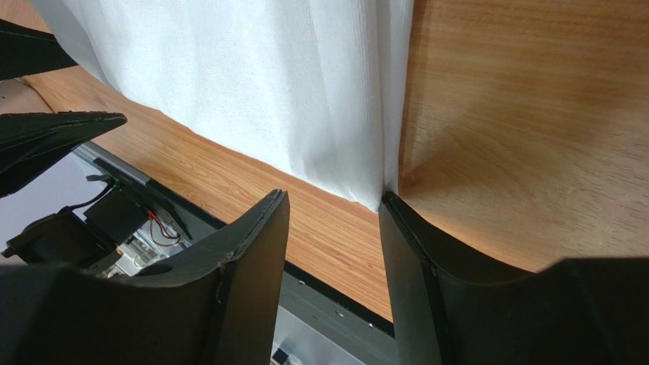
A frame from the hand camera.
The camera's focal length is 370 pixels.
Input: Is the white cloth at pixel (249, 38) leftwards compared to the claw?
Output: Yes
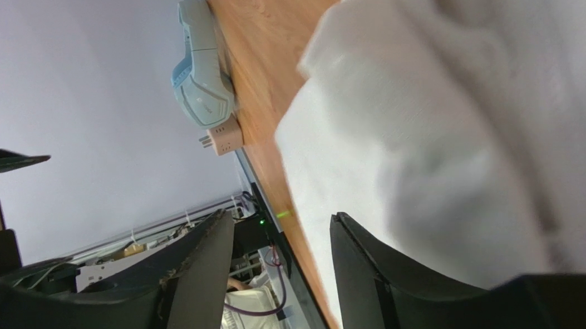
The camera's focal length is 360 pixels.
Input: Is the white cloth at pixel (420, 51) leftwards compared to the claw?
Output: No
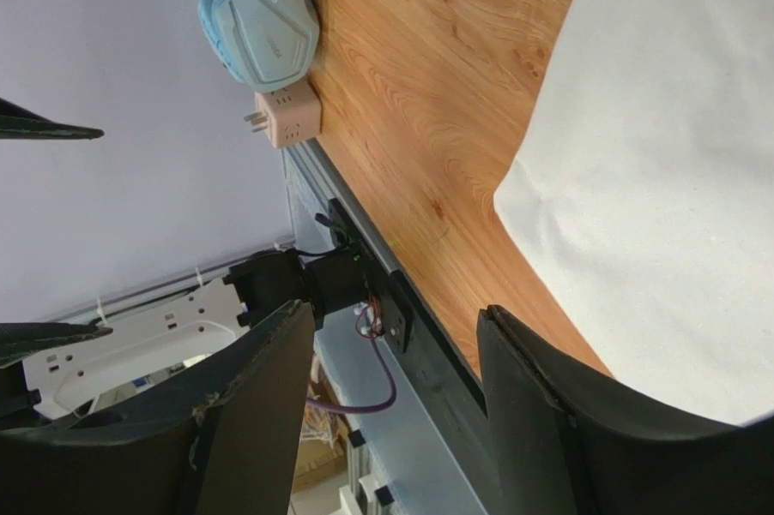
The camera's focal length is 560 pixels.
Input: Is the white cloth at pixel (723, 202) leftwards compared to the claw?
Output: No
